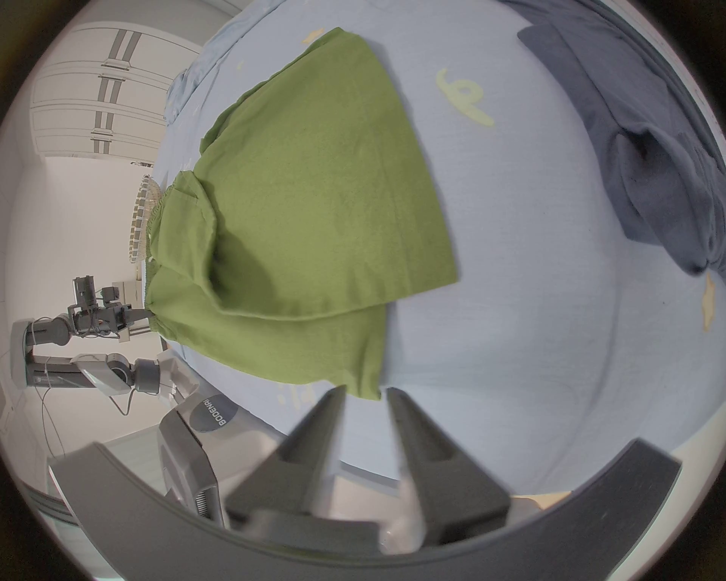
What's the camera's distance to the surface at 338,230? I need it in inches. 4.2 inches
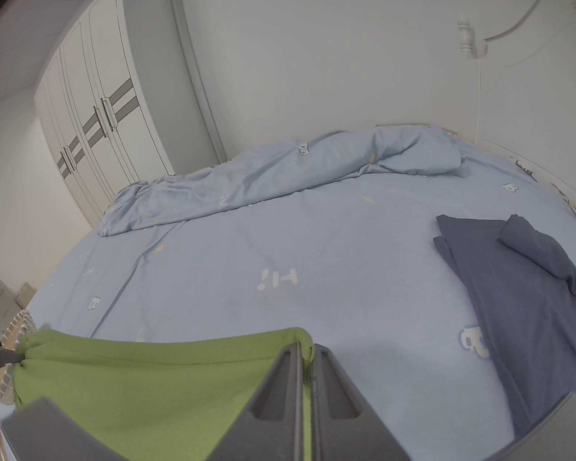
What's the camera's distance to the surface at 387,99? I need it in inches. 39.6 inches
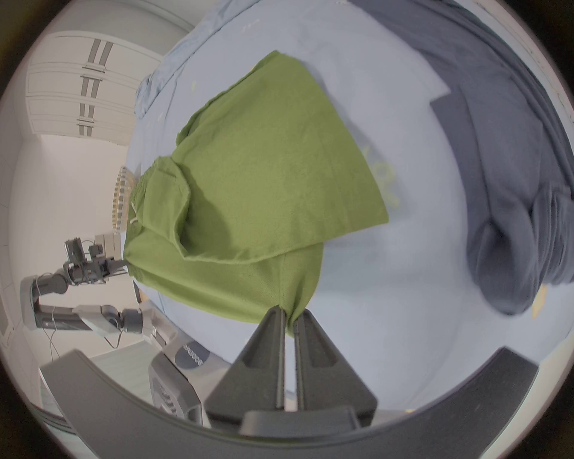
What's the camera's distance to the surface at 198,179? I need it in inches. 7.3 inches
